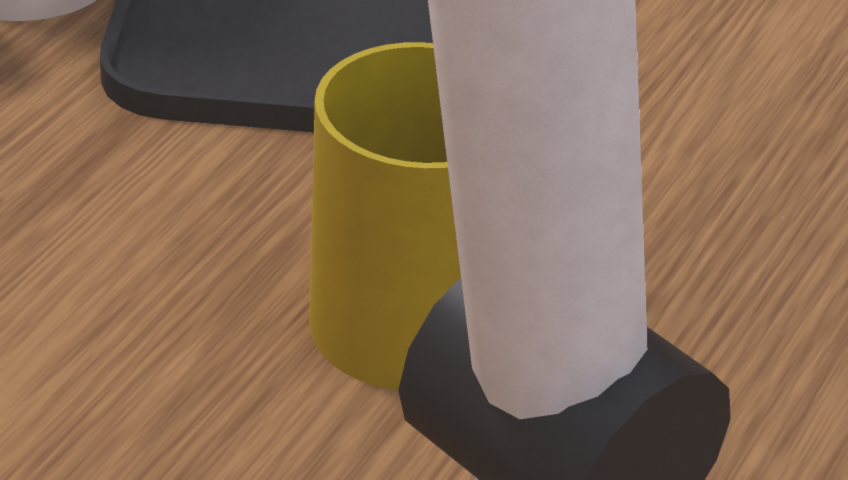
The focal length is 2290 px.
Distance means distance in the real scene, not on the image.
the spot at pixel (x=184, y=329) → the spot at pixel (x=537, y=78) length - 0.376 m
the spot at pixel (x=537, y=78) observed depth - 0.503 m
estimated depth of the spot at pixel (x=503, y=131) - 0.517 m
viewer distance to the spot at pixel (x=184, y=329) - 0.854 m
deeper of the spot at pixel (x=529, y=158) and the spot at pixel (x=819, y=95) - the spot at pixel (x=819, y=95)
measured depth of the spot at pixel (x=158, y=52) - 0.989 m
lens-to-spot at pixel (x=389, y=106) distance - 0.840 m
